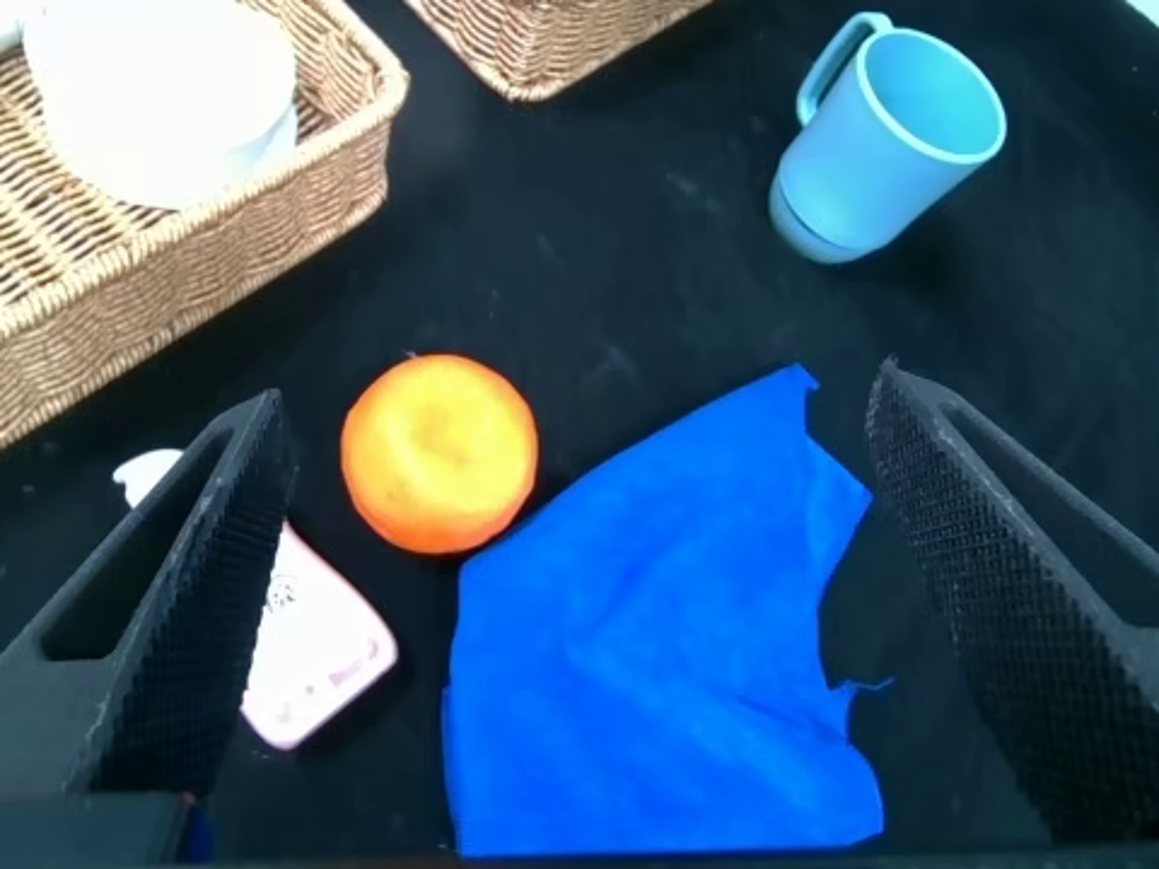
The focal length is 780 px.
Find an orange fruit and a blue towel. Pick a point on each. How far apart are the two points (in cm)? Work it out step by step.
Orange fruit: pixel (438, 426), depth ≈ 27.7 cm
Blue towel: pixel (645, 715), depth ≈ 27.5 cm
Gap in the image plane ≈ 12.6 cm
Depth gap = 27.7 - 27.5 = 0.2 cm
Straight-line distance = √(gap in the image plane² + depth gap²) = √(12.6² + 0.2²) = 12.6 cm
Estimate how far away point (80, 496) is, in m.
0.287
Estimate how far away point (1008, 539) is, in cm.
8.6
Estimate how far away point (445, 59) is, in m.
0.418
